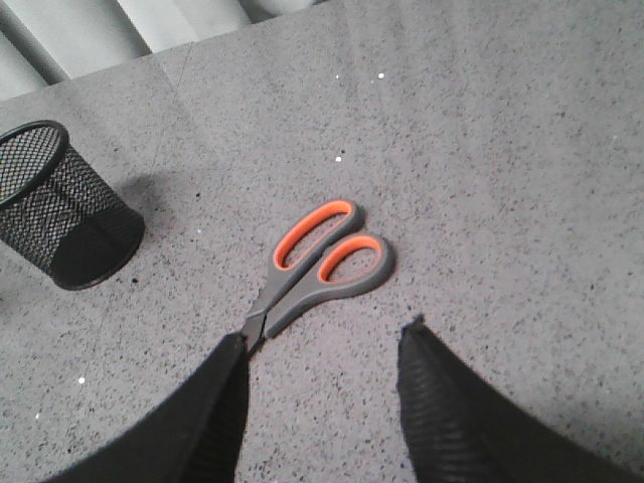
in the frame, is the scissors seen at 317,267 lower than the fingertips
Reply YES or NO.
NO.

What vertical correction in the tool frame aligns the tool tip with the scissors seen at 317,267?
Down: 5.8 cm.

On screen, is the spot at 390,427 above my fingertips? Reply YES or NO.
NO.

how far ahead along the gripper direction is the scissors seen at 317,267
18.1 cm.

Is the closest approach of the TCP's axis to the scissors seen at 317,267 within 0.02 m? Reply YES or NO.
NO.

